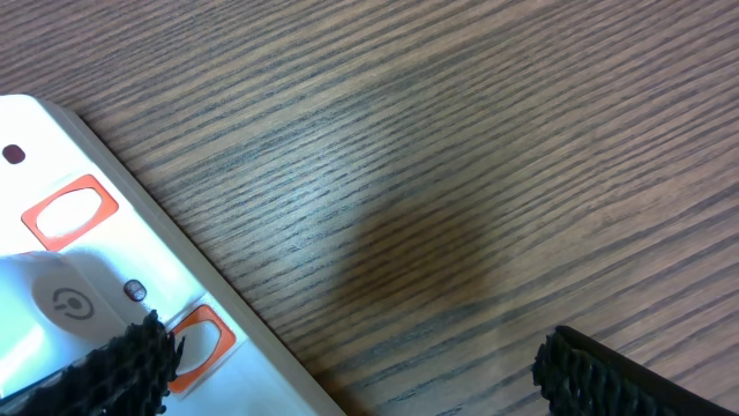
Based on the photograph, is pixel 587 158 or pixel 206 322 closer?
pixel 206 322

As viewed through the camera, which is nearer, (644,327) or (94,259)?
(94,259)

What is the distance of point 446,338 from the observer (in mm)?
133

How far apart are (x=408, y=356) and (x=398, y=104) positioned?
91mm

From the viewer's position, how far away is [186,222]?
5.28 inches

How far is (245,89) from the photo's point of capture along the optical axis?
0.137 meters

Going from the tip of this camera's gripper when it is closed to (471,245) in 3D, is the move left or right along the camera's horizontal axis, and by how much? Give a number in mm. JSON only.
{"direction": "right", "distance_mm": 38}

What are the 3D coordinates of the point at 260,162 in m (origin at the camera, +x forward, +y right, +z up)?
(0.136, -0.038, 0.016)

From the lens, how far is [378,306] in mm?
133

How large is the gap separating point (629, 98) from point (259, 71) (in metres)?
0.138

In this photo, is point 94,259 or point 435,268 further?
point 435,268

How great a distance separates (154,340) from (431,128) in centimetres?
10.7

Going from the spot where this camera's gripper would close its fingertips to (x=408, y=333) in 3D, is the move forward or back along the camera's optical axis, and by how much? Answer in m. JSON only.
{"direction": "forward", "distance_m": 0.038}

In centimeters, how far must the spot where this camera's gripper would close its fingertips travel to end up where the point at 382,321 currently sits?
3.9

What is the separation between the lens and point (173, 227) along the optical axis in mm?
128

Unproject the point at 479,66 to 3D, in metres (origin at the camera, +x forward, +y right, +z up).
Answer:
(0.139, 0.042, 0.052)

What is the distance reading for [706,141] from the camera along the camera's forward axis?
0.139 metres

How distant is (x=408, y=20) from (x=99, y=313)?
134mm

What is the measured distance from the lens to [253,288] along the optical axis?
0.437 feet

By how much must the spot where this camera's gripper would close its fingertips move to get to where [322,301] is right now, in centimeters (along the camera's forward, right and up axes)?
(3.8, -1.5, 0.1)

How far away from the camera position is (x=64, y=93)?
136mm

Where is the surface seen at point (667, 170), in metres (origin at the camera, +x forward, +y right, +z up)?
(0.138, 0.112, 0.013)

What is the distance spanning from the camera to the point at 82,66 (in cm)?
13.7

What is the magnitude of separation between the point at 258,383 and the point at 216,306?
2.6 cm
